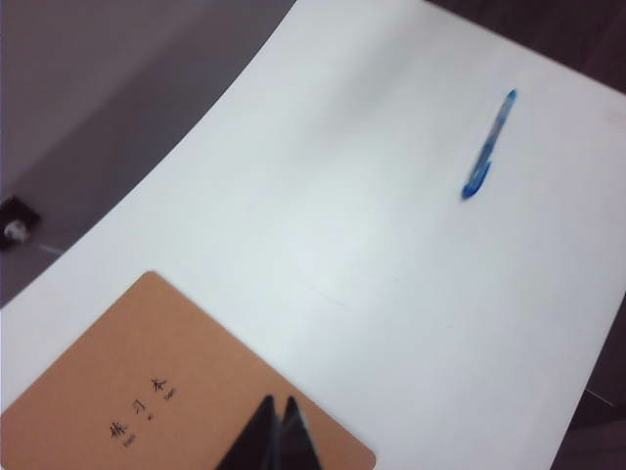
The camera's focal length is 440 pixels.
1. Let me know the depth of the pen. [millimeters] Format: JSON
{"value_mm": 462}
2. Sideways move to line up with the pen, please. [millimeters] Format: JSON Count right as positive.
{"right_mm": 179}
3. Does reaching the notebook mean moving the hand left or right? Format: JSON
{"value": "left"}
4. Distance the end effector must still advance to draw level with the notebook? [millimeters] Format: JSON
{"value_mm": 202}
